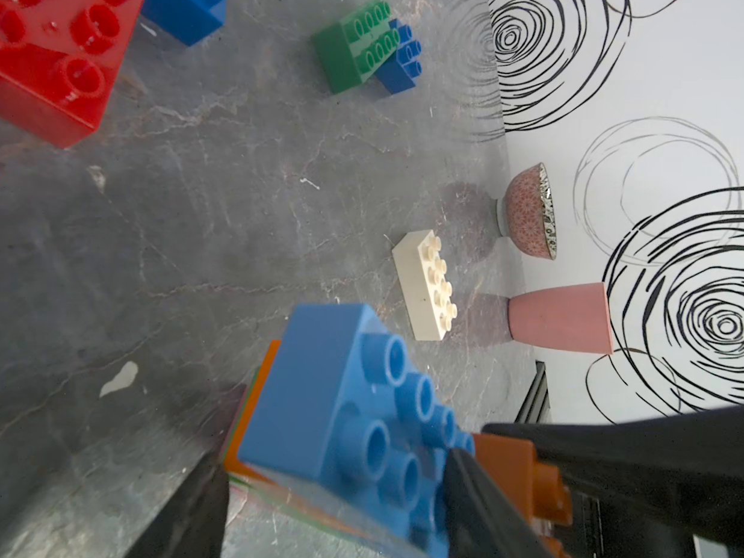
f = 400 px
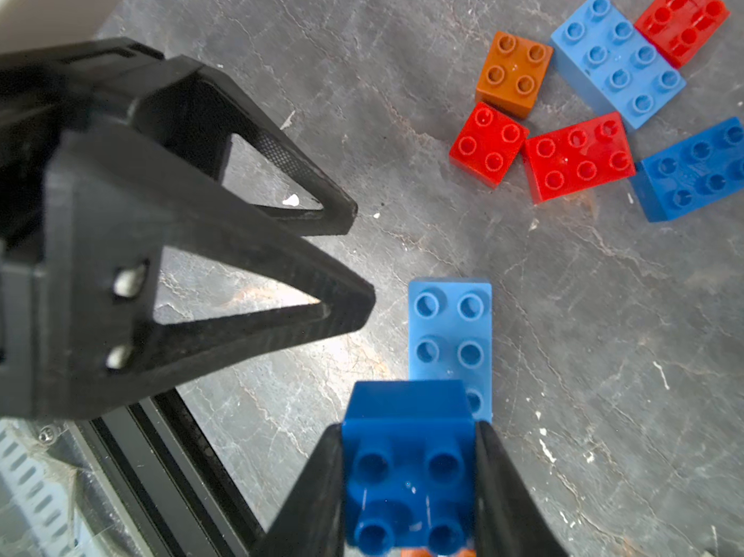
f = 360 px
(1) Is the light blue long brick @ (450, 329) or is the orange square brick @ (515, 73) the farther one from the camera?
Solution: The orange square brick.
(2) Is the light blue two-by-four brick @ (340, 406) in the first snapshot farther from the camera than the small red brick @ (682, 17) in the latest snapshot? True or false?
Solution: False.
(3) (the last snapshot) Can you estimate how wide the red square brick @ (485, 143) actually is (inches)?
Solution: 1.2 inches.
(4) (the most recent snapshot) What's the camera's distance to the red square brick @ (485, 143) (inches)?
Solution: 7.5 inches.
